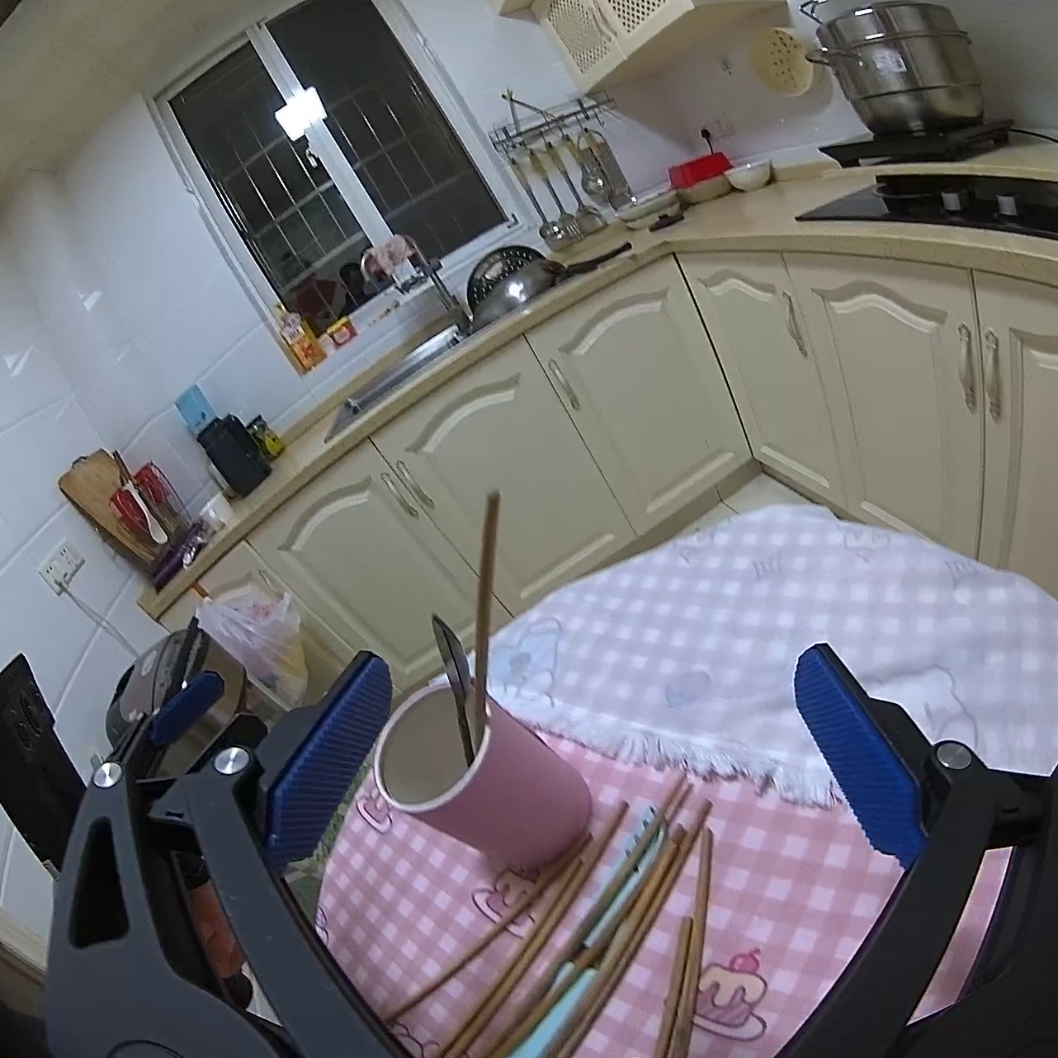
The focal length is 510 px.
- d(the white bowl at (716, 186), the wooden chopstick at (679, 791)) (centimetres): 169.1
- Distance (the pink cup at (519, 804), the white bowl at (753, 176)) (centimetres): 168.5
